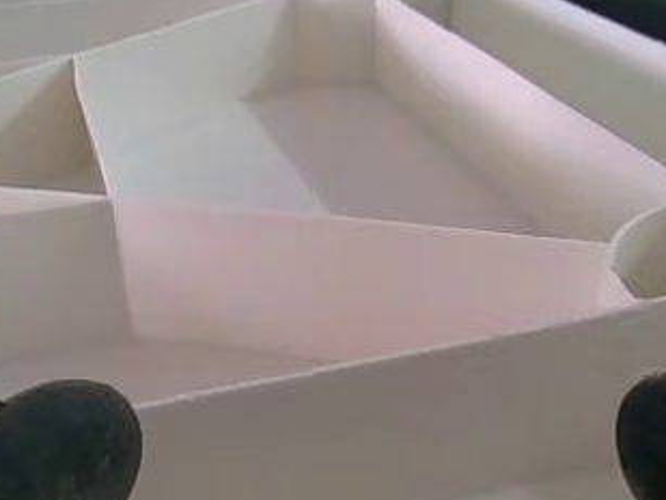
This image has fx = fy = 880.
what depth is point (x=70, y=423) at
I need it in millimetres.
Around 86 mm.

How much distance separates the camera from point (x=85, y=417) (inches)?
Around 3.5 in.

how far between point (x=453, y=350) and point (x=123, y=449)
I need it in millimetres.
Roughly 52 mm in a straight line.

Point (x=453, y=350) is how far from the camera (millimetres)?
125 mm, roughly.

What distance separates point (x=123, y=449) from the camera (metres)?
Estimated at 0.094 m.

